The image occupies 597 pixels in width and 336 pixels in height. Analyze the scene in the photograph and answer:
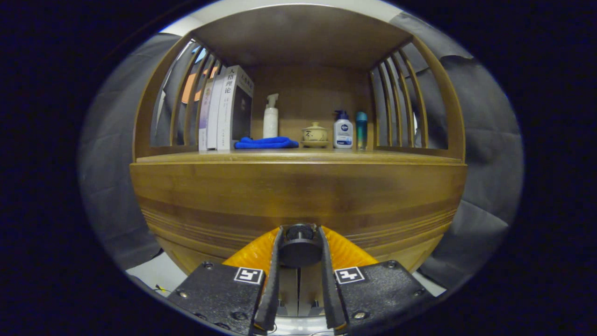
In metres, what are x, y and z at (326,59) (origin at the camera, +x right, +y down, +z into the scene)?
(0.094, -0.440, 0.386)

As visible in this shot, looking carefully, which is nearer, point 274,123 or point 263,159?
point 263,159

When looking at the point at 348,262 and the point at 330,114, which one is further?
the point at 330,114

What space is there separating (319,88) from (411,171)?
461 millimetres

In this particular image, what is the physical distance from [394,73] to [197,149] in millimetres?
597

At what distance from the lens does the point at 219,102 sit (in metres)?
0.304

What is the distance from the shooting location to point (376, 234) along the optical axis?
0.140 meters

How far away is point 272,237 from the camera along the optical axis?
0.118 metres

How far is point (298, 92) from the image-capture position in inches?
17.93

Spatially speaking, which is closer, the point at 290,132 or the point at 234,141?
the point at 234,141

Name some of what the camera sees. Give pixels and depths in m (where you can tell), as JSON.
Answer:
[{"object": "dark round knob", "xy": [299, 250], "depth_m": 0.096}, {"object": "blue cloth", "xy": [266, 142], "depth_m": 0.347}, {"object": "countertop", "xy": [374, 157]}, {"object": "lidded cup", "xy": [315, 134], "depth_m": 0.403}, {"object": "spray bottle", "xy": [270, 116], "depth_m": 0.428}]

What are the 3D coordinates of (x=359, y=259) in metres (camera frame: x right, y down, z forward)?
(0.039, 0.069, 0.074)

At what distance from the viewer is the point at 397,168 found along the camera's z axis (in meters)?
0.126

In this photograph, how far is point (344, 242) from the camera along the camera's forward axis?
103 mm

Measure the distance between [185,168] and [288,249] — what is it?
0.451 ft

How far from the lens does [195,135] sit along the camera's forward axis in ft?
1.033

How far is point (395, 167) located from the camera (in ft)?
0.414

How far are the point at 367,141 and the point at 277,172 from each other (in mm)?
439
